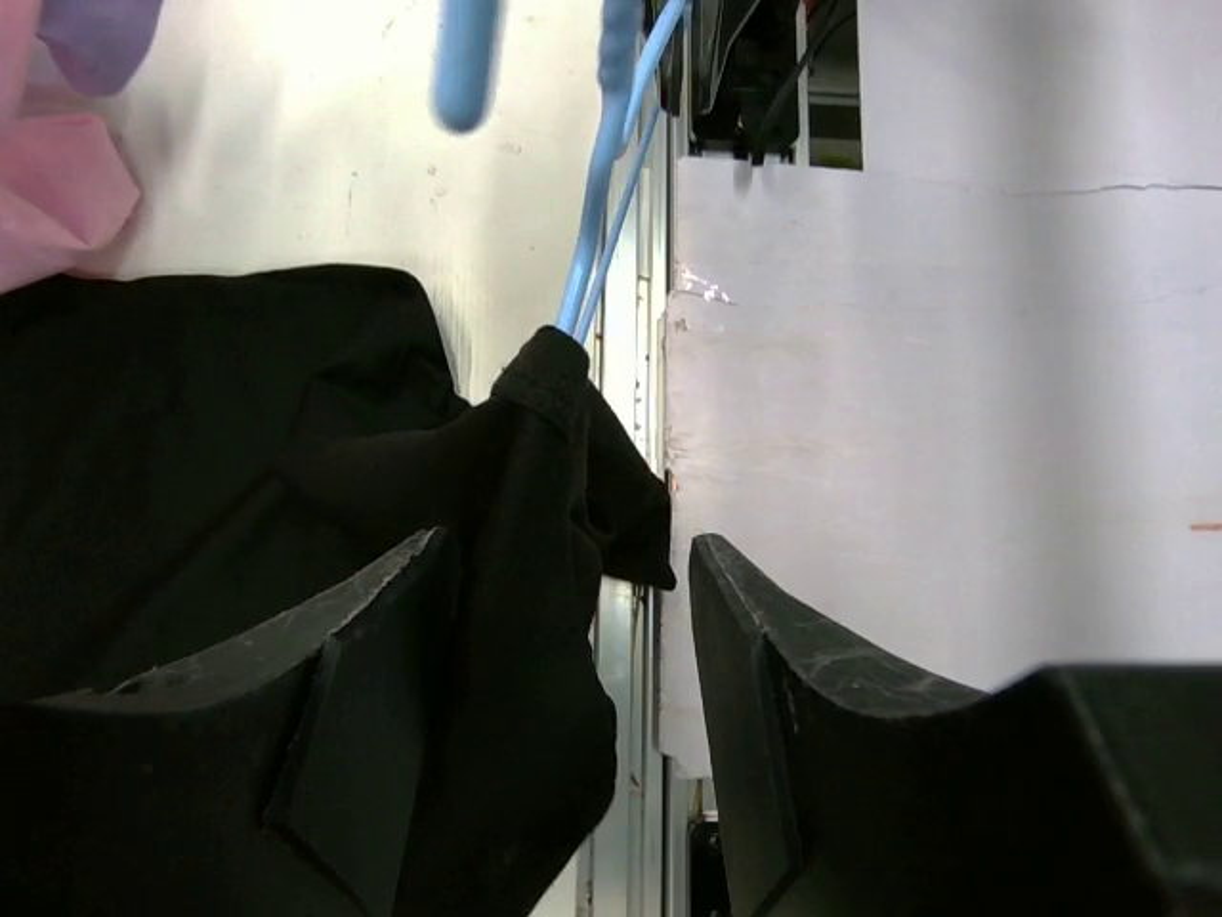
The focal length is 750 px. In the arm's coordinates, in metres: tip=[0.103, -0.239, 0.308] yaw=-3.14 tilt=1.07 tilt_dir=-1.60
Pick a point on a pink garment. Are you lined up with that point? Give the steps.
Pink garment: pixel (69, 195)
Going straight down, the gripper lands at: (569, 554)
Gap right in the picture: about -0.279 m
Gap up in the picture: about 0.209 m
Picture right, in the arm's axes = (cos(yaw), sin(yaw)) = (cos(-3.14), sin(-3.14)) = (-1.000, -0.002)
Picture up, in the arm's axes = (-sin(yaw), cos(yaw)) = (0.002, -1.000)
Move = gap right * picture right + gap up * picture up = -0.279 * (-1.000, -0.002) + 0.209 * (0.002, -1.000) = (0.279, -0.208) m
New position = tip + move = (0.103, -0.239) + (0.279, -0.208) = (0.382, -0.447) m
Length of the move = sqrt(0.279^2 + (-0.208)^2) = 0.348 m
Lined up (within 0.02 m)? 0.348 >= 0.02, so no
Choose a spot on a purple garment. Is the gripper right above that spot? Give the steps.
Purple garment: pixel (100, 39)
Going straight down, the gripper lands at: (569, 554)
Gap right in the picture: about -0.226 m
Gap up in the picture: about 0.252 m
Picture right, in the arm's axes = (cos(yaw), sin(yaw)) = (cos(-3.14), sin(-3.14)) = (-1.000, -0.002)
Picture up, in the arm's axes = (-sin(yaw), cos(yaw)) = (0.002, -1.000)
Move = gap right * picture right + gap up * picture up = -0.226 * (-1.000, -0.002) + 0.252 * (0.002, -1.000) = (0.227, -0.252) m
New position = tip + move = (0.103, -0.239) + (0.227, -0.252) = (0.330, -0.491) m
Length of the move = sqrt(0.227^2 + (-0.252)^2) = 0.339 m
Lined up (within 0.02 m)? 0.339 >= 0.02, so no
